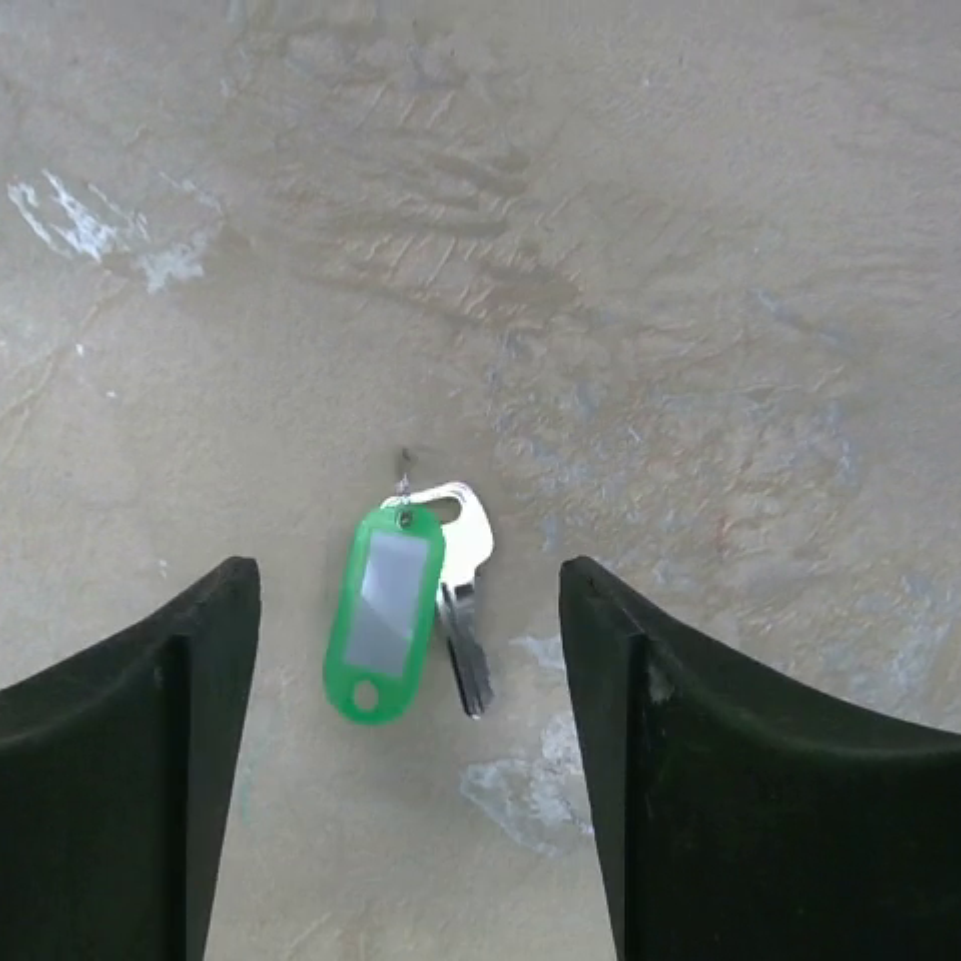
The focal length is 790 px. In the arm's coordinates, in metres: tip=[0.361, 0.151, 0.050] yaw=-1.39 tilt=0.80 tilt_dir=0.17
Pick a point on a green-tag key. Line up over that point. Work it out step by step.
Green-tag key: at (387, 615)
Where the gripper would land: (410, 547)
Error right in the picture ≈ -0.006 m
Error up in the picture ≈ -0.015 m
Picture right, in the arm's axes = (cos(yaw), sin(yaw)) = (cos(-1.39), sin(-1.39)) = (0.180, -0.984)
Picture up, in the arm's axes = (-sin(yaw), cos(yaw)) = (0.984, 0.180)
Move = error right * picture right + error up * picture up = -0.006 * (0.180, -0.984) + (-0.015) * (0.984, 0.180) = (-0.016, 0.003) m
New position = tip + move = (0.361, 0.151) + (-0.016, 0.003) = (0.345, 0.154) m
Distance to move = sqrt((-0.016)^2 + 0.003^2) = 0.016 m
Lined up before the move (within 0.02 m)? 0.016 < 0.02, so yes
